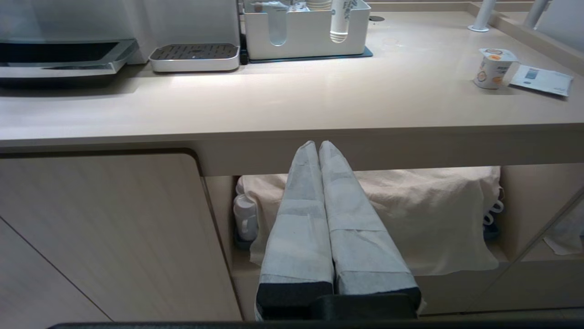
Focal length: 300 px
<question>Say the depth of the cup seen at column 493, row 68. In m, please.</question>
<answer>I'd estimate 0.565 m.</answer>
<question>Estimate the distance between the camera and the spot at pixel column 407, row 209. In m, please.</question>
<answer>0.811 m from the camera.</answer>
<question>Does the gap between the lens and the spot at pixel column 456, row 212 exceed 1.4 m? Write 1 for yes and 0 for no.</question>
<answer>0</answer>
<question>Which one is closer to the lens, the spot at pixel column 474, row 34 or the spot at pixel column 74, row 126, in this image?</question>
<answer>The spot at pixel column 74, row 126, I think.</answer>
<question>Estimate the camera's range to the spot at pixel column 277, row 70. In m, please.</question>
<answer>Maybe 0.653 m.</answer>
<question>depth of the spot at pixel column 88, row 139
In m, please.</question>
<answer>It's about 0.478 m away.</answer>
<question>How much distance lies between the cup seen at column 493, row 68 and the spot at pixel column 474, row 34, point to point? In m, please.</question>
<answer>It's about 0.353 m.</answer>
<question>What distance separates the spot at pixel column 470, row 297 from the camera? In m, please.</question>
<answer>Looks like 0.987 m.</answer>
